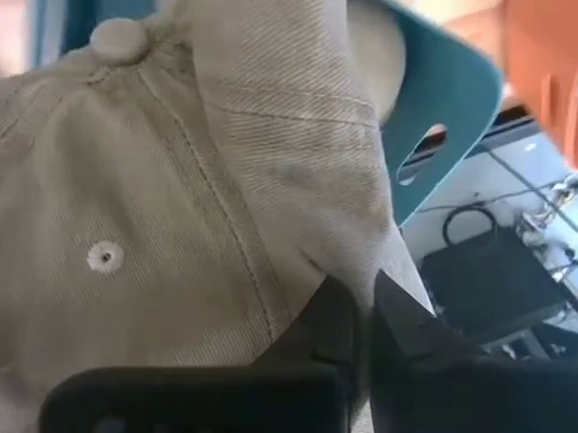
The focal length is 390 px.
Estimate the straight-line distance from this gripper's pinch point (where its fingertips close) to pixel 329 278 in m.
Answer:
0.016

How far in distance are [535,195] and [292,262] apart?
2630 mm

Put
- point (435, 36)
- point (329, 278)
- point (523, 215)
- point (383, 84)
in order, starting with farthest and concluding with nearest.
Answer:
point (523, 215) > point (383, 84) > point (435, 36) > point (329, 278)

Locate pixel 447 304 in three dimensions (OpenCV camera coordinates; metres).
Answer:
(0.899, 0.503, 2.153)

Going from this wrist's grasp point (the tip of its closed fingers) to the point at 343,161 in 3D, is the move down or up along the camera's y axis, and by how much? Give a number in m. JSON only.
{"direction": "up", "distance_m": 0.033}

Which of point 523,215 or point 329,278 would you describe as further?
point 523,215

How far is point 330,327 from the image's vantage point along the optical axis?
6.9cm

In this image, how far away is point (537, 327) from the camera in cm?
211.8

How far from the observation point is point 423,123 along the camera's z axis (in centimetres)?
31.1

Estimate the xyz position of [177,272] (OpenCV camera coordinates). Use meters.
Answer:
(-0.032, 0.016, 0.114)

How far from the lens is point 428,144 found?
439 millimetres

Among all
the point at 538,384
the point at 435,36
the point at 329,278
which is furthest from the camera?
the point at 435,36

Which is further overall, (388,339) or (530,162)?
(530,162)

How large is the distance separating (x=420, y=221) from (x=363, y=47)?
6.556 ft

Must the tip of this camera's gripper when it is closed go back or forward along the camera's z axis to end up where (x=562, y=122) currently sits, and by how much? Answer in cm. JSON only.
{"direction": "forward", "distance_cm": 20.7}

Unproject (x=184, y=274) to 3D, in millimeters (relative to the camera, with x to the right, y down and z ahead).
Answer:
(-30, 17, 114)

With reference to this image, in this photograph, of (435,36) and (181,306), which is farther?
(435,36)

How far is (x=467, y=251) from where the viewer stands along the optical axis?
2.346 m

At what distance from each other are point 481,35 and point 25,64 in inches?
15.14

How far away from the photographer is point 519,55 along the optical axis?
1.165ft

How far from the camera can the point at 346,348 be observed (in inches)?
2.50

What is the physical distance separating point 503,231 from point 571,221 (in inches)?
27.99

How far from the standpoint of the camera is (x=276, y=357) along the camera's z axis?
6.0 cm

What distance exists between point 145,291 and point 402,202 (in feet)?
0.805

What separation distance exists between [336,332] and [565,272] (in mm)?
3501

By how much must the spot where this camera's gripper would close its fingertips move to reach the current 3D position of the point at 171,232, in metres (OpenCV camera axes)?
(-0.052, -0.015, 0.008)

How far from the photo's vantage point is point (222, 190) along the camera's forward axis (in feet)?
0.380
